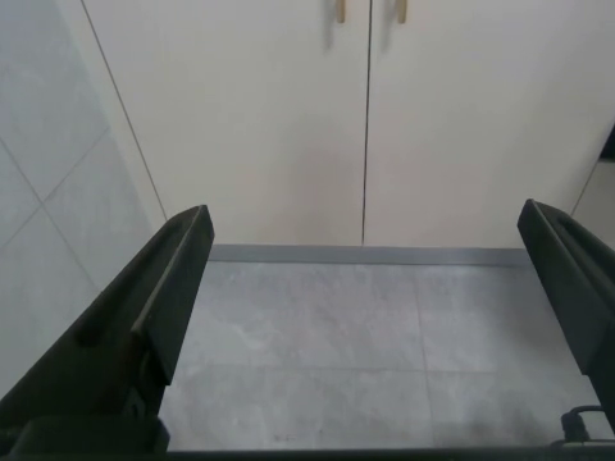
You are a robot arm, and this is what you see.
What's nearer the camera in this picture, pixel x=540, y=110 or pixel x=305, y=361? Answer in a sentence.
Comparing pixel x=540, y=110 and pixel x=305, y=361, the smaller distance from the camera belongs to pixel x=540, y=110.
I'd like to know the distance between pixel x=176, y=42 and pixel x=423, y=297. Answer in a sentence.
The real-world distance between pixel x=176, y=42 and pixel x=423, y=297 is approximately 70.9cm.
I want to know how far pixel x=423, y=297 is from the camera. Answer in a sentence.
Pixel x=423, y=297 sits 94.9cm from the camera.
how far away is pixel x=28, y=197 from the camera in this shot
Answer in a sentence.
The range from the camera to pixel x=28, y=197 is 58.6cm.
